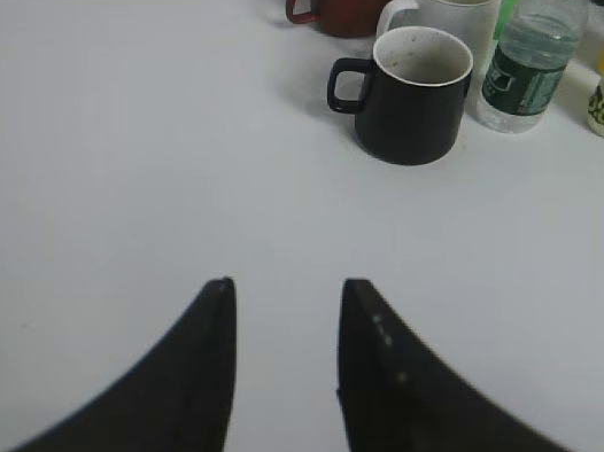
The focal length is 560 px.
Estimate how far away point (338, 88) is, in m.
0.551
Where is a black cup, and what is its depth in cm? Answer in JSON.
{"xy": [408, 110], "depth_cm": 44.6}
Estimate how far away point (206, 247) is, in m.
0.424
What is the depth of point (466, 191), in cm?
46.6
